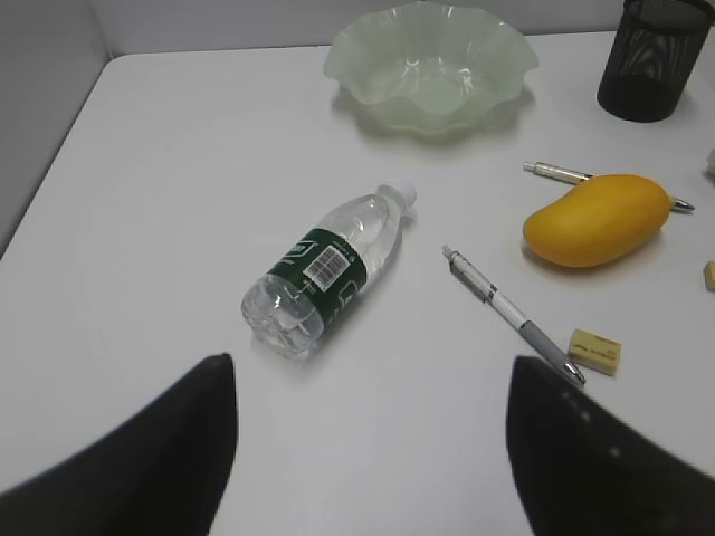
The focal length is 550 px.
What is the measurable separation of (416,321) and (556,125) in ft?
0.952

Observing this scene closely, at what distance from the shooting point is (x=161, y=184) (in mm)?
531

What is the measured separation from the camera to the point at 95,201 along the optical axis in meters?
0.519

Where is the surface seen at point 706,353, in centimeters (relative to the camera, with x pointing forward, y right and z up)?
(38.9, 24.5, -7.5)

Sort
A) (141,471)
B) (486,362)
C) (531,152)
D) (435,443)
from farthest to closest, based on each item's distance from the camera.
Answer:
(531,152) > (486,362) > (435,443) > (141,471)

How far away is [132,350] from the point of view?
0.407 meters

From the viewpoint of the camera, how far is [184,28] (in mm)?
681

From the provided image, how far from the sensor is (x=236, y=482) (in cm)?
34.0

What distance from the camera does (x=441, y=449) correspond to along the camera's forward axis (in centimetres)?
34.9

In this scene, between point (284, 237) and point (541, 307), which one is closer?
point (541, 307)

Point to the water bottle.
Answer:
(323, 269)

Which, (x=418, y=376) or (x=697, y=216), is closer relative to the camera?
(x=418, y=376)

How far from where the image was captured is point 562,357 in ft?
1.254

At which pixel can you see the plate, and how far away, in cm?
(430, 67), 64.7 cm

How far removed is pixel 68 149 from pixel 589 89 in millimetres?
563

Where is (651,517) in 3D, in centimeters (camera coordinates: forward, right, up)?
(6.4, 3.4, -3.1)

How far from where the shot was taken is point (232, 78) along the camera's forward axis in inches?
25.88

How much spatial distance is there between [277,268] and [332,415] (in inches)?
4.16

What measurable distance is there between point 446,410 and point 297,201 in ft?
0.777
